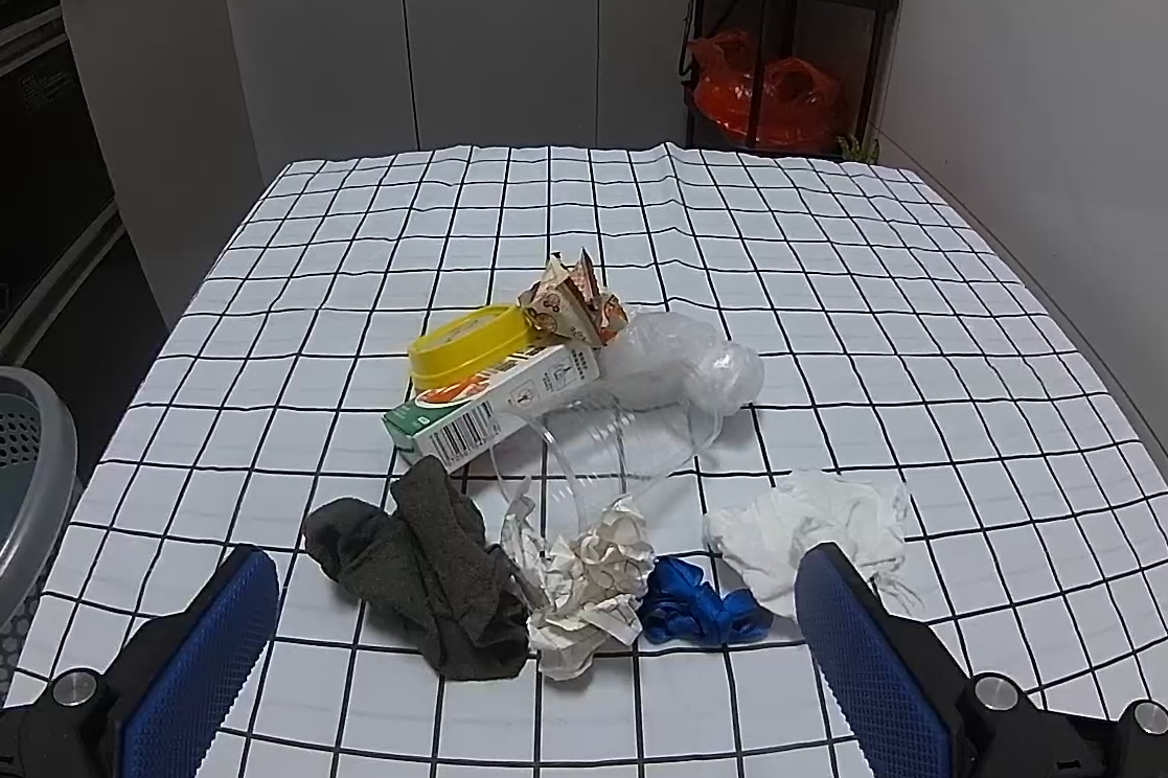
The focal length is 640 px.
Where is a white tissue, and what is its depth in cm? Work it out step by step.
Pixel: (582, 588)
Edge pixels: (524, 592), (653, 557)
Size in the image = √((653 - 524)² + (592 - 557)²) = 134 px
Physical size ≈ 4.8 cm
Distance = focal length · physical size / size in the image = 640 · 4.8 / 134 = 22.9 cm
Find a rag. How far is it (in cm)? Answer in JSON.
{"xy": [785, 522], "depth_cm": 27.4}
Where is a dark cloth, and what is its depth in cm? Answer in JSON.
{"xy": [426, 564], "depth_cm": 24.3}
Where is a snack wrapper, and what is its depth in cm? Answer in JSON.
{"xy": [571, 310], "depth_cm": 29.3}
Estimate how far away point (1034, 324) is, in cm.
39.7
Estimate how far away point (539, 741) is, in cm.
21.8
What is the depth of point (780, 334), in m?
0.39
